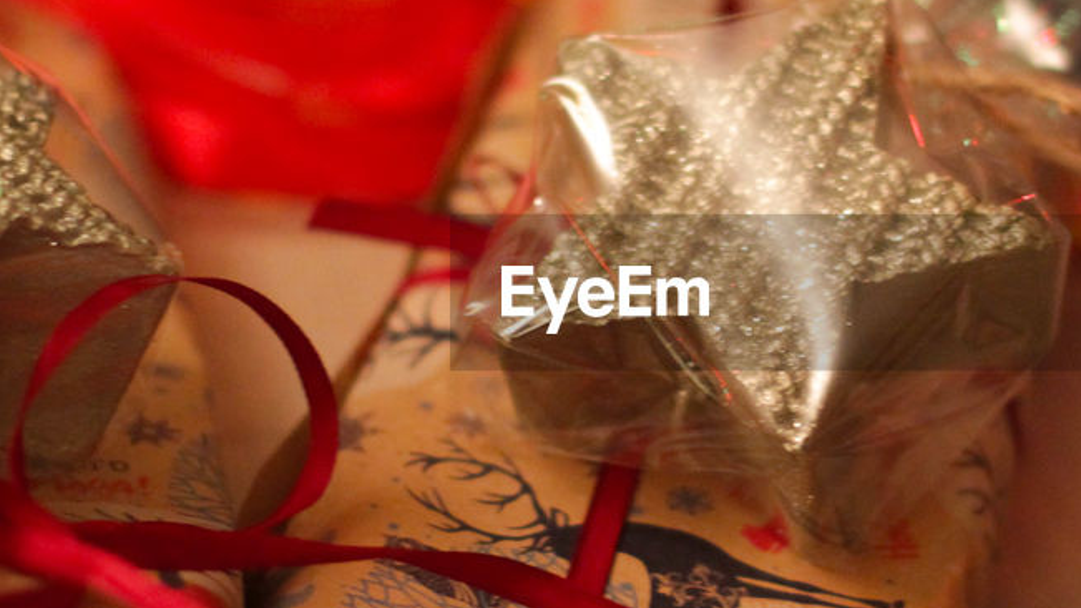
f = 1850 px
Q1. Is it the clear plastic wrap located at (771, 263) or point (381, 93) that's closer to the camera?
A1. clear plastic wrap located at (771, 263)

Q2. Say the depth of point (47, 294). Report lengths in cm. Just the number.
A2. 27

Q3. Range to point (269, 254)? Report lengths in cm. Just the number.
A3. 40

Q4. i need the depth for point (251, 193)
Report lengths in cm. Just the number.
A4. 42

